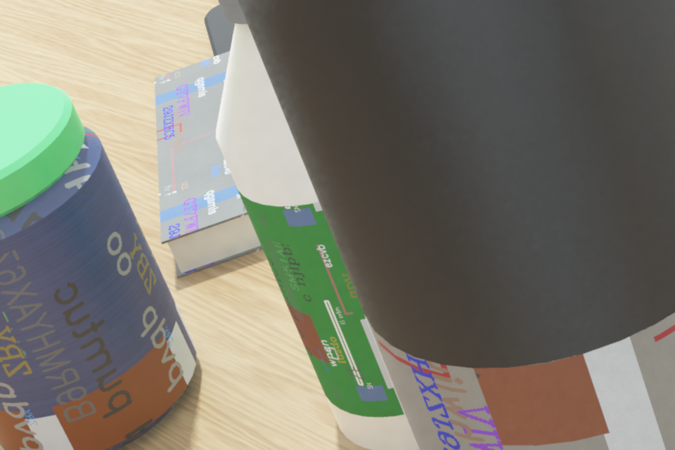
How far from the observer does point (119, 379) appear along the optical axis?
2.207 feet

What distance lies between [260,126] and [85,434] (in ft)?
0.505

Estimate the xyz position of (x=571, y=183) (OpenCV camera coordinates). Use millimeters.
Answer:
(43, -8, 365)

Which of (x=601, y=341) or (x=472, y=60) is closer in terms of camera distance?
(x=472, y=60)

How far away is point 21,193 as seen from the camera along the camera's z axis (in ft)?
2.087

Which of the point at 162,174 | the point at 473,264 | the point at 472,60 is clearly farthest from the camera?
the point at 162,174

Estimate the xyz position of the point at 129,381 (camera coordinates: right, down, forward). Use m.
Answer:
(-0.071, 0.054, 0.675)

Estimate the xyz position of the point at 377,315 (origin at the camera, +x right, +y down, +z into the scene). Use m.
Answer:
(0.008, 0.019, 0.406)

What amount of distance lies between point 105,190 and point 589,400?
30.3 centimetres

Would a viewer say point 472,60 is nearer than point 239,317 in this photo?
Yes

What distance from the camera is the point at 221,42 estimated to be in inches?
36.34

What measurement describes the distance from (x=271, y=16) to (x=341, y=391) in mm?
279

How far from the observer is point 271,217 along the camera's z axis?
0.595 meters

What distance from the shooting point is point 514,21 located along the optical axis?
34.7 centimetres

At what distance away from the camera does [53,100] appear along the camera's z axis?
26.11 inches

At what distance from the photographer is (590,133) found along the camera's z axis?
1.187 feet

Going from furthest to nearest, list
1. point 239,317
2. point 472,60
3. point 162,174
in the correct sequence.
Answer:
point 162,174, point 239,317, point 472,60

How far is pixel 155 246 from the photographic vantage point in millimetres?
801

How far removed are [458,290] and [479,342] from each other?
0.013 m

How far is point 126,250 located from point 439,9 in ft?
1.109

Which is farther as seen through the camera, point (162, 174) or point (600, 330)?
point (162, 174)

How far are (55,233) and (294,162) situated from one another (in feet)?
0.346

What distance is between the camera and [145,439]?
0.689 meters
